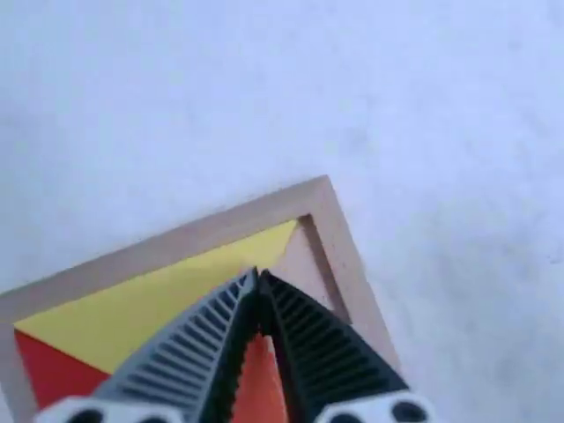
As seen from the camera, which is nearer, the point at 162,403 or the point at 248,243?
the point at 162,403

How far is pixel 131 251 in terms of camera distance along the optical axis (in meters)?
0.129

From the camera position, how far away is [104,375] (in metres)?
0.127

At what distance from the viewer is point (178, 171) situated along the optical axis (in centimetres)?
13.2

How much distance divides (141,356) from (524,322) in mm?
117

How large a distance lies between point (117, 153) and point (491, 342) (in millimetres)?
137

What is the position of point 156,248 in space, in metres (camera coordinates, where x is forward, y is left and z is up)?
(0.129, 0.041, -0.012)

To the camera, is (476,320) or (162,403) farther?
(476,320)

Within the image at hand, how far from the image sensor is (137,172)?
133 mm

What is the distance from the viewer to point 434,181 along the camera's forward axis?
5.12 inches

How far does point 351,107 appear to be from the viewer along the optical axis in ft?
0.430

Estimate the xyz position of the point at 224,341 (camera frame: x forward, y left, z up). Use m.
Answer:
(0.093, 0.014, -0.030)

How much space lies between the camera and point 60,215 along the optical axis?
0.133 meters

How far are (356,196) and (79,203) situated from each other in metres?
0.092

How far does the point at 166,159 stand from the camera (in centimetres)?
13.3

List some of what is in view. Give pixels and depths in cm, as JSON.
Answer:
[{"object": "square wooden tray", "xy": [176, 249], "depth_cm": 12.9}]

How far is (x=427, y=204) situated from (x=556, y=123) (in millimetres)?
49
